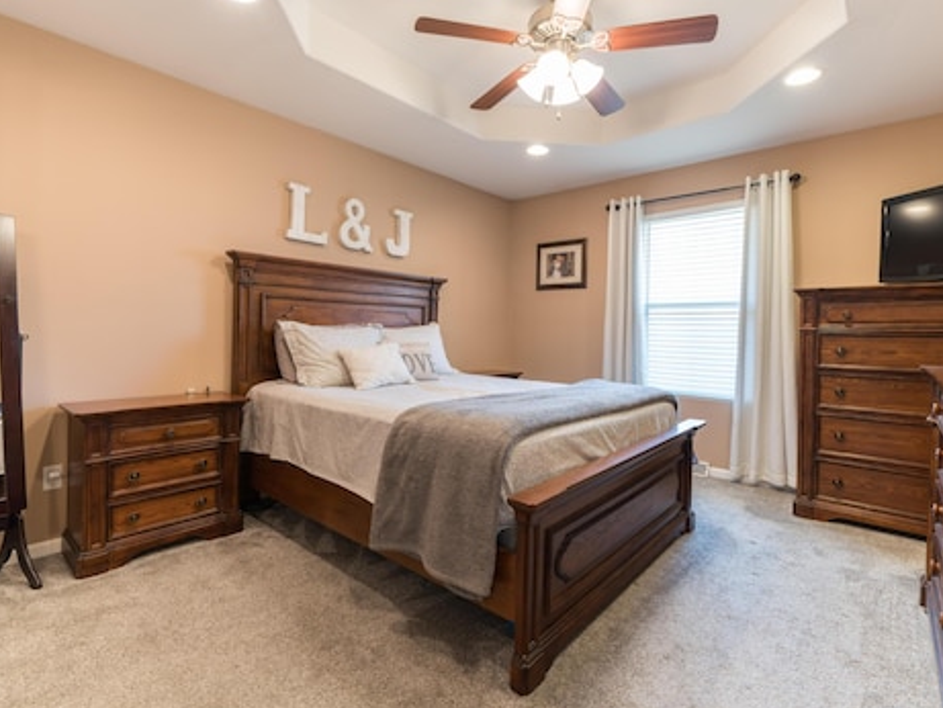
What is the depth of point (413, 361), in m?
3.429
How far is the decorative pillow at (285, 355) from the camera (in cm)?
306.6
